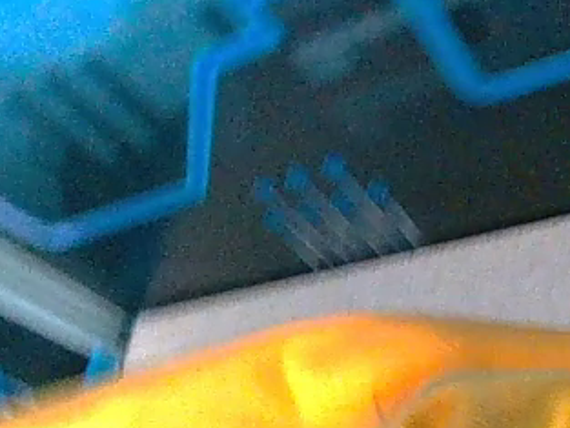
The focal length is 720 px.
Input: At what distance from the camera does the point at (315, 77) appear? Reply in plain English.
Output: The camera is separated from the point at (315, 77) by 50.9 cm.
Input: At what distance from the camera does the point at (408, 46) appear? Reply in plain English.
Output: The camera is separated from the point at (408, 46) by 46.8 cm.
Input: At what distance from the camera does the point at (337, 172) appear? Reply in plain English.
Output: The camera is separated from the point at (337, 172) by 58.5 cm.
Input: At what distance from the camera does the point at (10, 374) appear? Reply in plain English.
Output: The camera is separated from the point at (10, 374) by 79.6 cm.
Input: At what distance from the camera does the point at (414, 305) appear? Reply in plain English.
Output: The camera is separated from the point at (414, 305) by 60.8 cm.
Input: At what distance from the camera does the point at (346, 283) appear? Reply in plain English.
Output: The camera is separated from the point at (346, 283) by 67.5 cm.
